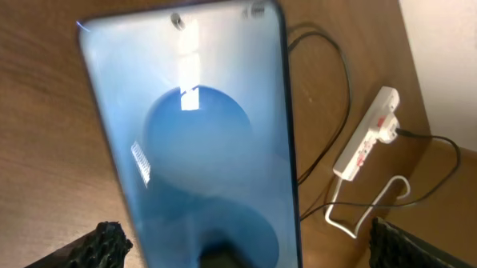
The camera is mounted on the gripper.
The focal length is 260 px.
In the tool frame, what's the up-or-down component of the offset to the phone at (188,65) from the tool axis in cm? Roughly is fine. 6 up
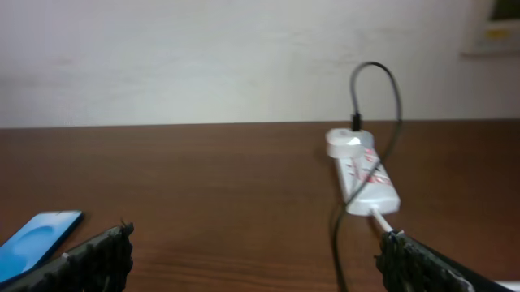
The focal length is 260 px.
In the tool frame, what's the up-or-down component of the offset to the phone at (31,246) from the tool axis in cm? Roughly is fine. 18 down
